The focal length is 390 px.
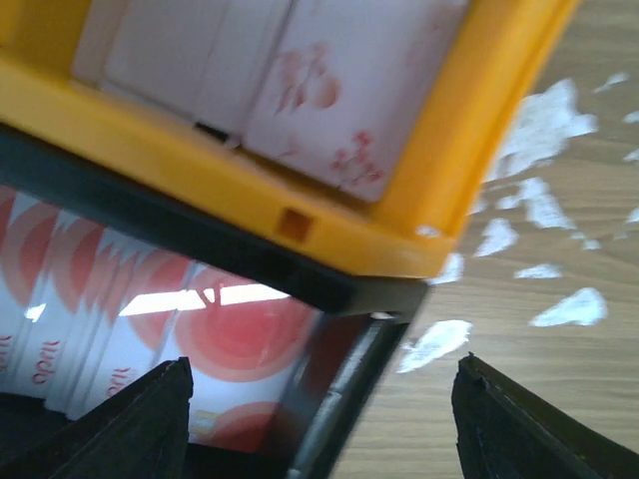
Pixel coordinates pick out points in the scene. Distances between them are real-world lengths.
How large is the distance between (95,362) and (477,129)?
16.9cm

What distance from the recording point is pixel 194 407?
0.087 meters

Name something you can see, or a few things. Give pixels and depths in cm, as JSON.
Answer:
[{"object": "yellow bin", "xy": [330, 236], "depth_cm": 8.4}]

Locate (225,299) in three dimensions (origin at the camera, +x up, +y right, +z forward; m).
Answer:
(-0.023, -0.037, 0.158)

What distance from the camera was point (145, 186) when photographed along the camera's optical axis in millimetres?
79

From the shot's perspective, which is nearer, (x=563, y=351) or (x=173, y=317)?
(x=173, y=317)

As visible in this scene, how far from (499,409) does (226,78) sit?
132 mm

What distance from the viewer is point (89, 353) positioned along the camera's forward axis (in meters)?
0.159

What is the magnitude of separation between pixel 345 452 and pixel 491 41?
178 millimetres

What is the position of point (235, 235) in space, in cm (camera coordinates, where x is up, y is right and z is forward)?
(0.2, -1.7, 8.2)

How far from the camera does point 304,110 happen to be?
143mm

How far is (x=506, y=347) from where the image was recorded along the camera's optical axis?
178mm

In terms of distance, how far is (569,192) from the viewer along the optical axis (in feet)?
0.545

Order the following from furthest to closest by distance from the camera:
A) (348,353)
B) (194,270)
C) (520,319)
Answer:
1. (520,319)
2. (194,270)
3. (348,353)

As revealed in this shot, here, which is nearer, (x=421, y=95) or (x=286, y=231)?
(x=286, y=231)

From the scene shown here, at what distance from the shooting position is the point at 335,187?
14.8cm

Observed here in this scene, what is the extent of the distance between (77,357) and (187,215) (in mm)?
119

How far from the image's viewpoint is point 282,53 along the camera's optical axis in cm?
14.0
